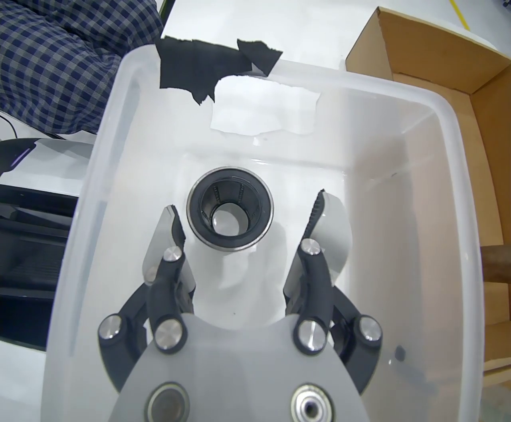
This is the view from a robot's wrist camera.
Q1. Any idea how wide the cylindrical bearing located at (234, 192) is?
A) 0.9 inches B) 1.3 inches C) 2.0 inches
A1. C

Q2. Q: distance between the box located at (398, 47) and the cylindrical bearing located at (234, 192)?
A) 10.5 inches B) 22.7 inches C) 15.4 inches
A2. A

